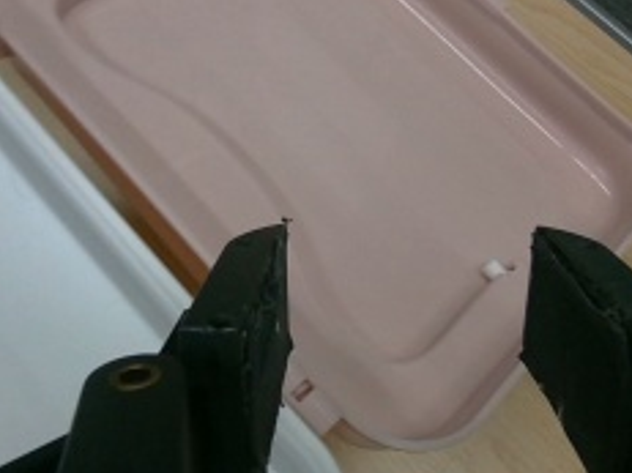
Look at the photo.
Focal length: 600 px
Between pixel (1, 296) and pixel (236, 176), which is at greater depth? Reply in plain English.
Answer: Depth comparison of pixel (1, 296) and pixel (236, 176): the farther is pixel (236, 176).
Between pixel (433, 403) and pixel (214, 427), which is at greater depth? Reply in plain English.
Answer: Depth comparison of pixel (433, 403) and pixel (214, 427): the farther is pixel (433, 403).
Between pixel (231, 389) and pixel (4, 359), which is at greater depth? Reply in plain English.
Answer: Depth comparison of pixel (231, 389) and pixel (4, 359): the farther is pixel (4, 359).
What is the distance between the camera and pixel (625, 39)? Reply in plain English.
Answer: Relative to the camera, pixel (625, 39) sits at a depth of 1137 mm.
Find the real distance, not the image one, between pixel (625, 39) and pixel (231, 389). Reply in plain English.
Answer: A straight line from pixel (625, 39) to pixel (231, 389) would be 1302 mm long.
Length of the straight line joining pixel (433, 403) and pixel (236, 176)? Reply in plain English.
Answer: The 3D distance between pixel (433, 403) and pixel (236, 176) comes to 97 mm.
